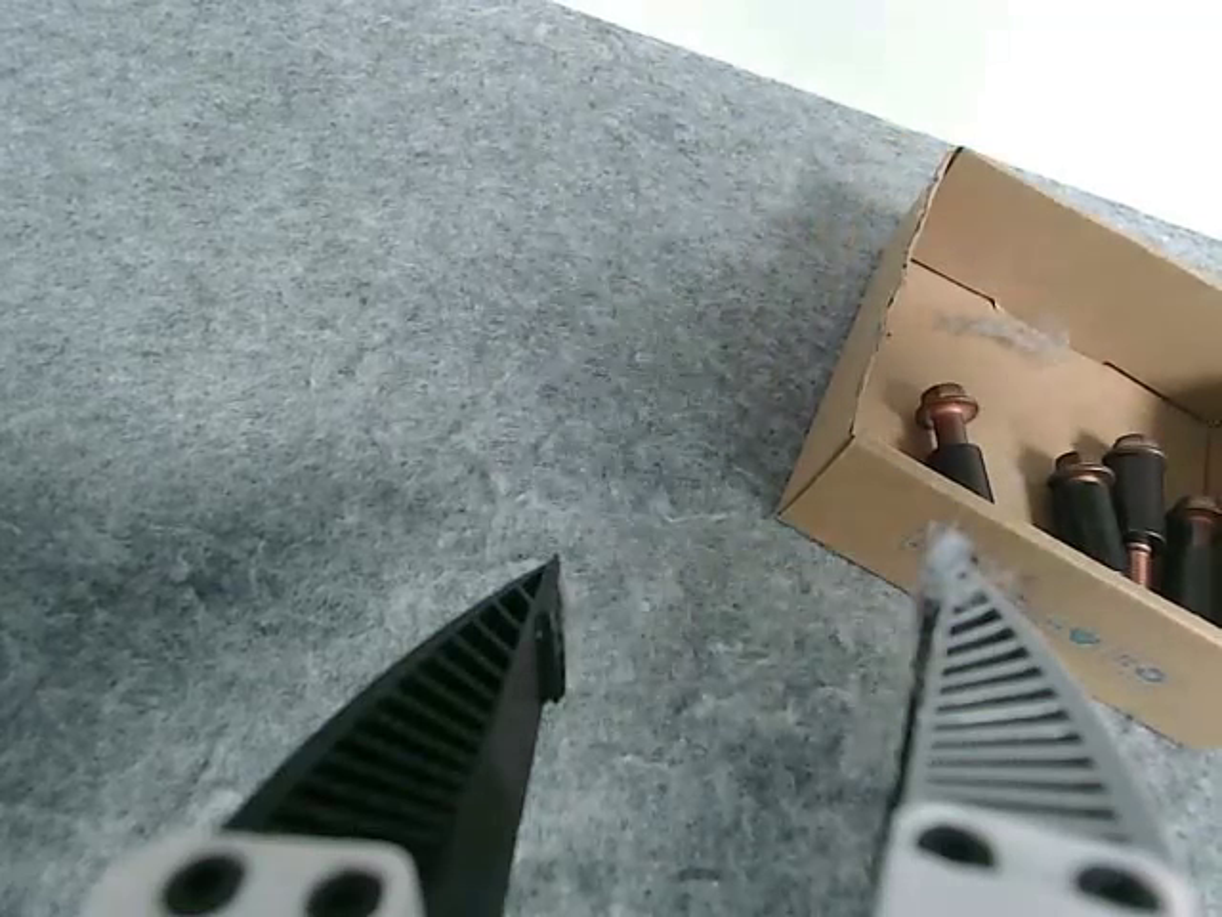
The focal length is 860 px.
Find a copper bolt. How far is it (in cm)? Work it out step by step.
Location: (948, 409)
Opposite edges: (925, 392), (966, 432)
Size in pixels = sqrt((966 - 925)^2 + (432 - 392)^2) = 57 px
Physical size ≈ 1.9 cm
Depth = focal length * physical size / size in pixels = 860 * 1.9 / 57 = 28.7 cm
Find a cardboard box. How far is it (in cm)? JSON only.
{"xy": [990, 262], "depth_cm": 33.3}
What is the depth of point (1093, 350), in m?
0.344
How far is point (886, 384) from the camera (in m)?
0.309
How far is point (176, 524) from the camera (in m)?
0.215
